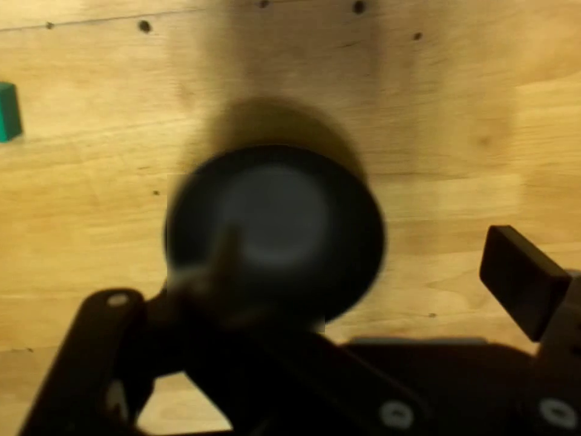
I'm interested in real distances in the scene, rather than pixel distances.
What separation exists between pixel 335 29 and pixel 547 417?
30.1cm

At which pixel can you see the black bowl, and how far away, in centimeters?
(276, 209), 36.2 centimeters

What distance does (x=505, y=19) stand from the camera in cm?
31.7

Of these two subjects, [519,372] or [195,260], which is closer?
[519,372]

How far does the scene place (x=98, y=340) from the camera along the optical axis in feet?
0.301

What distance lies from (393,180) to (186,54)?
7.42 inches

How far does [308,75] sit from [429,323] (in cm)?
25.8

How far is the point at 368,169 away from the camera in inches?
14.28

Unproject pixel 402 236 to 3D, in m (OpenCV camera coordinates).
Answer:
(0.097, 0.016, 0.388)

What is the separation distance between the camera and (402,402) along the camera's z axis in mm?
69

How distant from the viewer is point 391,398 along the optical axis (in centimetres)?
7.0

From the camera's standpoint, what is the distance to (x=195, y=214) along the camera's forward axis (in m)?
0.338

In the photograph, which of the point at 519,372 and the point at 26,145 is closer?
the point at 519,372

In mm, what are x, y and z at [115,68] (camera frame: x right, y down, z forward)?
(-131, -112, 333)

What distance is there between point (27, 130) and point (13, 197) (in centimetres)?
6.4

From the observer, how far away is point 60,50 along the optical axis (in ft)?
1.083

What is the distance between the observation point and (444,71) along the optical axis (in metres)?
0.331
